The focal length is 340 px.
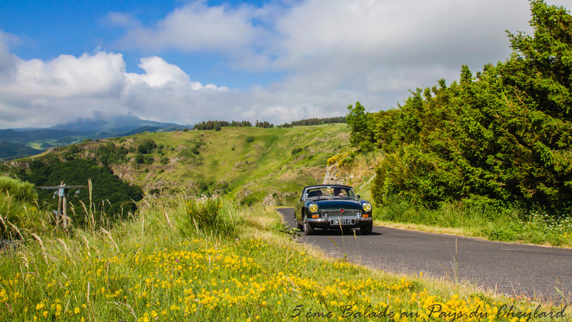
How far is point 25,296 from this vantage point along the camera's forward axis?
2.84 m

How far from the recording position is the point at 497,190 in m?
11.6

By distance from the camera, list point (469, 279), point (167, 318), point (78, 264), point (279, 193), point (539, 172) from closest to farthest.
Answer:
point (167, 318) < point (78, 264) < point (469, 279) < point (539, 172) < point (279, 193)

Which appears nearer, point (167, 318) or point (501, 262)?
point (167, 318)

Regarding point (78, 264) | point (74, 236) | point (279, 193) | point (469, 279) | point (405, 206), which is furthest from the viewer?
point (279, 193)

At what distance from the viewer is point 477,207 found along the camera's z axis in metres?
12.4

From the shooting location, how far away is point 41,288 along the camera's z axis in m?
2.92

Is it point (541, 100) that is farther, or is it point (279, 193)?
point (279, 193)

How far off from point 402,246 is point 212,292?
21.4 feet

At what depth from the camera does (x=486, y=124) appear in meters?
12.9

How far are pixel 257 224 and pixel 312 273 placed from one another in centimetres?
672

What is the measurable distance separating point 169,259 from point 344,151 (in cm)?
5619

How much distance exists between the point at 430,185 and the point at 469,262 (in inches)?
399

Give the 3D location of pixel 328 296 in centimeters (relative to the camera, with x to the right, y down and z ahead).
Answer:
(38, 123, 312)

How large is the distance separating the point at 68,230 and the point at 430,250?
7095 millimetres

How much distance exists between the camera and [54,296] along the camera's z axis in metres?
2.91

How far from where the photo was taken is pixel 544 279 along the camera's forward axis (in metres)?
4.64

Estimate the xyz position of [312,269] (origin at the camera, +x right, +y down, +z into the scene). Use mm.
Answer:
(357, 1441, 4582)

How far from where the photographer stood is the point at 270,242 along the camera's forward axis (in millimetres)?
6508

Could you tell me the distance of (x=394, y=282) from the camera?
394cm

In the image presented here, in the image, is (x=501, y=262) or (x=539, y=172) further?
(x=539, y=172)

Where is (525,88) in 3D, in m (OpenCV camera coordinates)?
(7.79, -2.36, 11.19)

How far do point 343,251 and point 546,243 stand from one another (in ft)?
17.6
